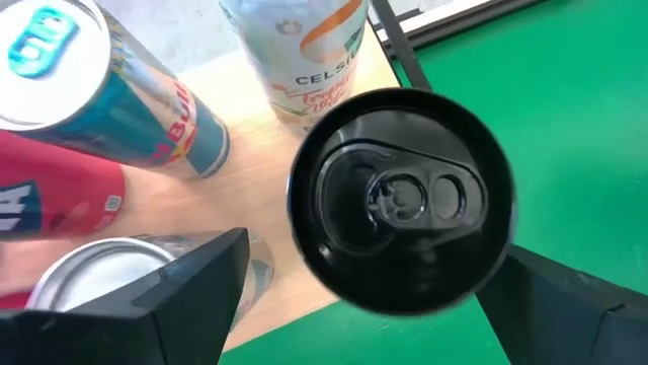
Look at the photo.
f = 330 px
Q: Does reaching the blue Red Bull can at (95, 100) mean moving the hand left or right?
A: Left, no doubt.
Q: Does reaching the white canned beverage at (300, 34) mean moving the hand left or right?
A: Left, no doubt.
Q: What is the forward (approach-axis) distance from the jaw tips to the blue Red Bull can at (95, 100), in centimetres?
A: Around 1.2 cm forward.
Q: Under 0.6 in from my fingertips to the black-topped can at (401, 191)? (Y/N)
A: N
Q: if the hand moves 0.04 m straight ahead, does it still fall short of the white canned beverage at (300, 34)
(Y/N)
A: N
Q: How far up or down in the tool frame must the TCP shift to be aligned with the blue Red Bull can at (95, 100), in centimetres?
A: The up/down offset of the blue Red Bull can at (95, 100) from the tool axis, in gripper coordinates, is 4.5 cm up.
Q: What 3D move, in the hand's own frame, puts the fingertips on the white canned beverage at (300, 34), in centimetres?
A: Move the gripper 1.9 cm left, 6.5 cm up and 2.0 cm forward.
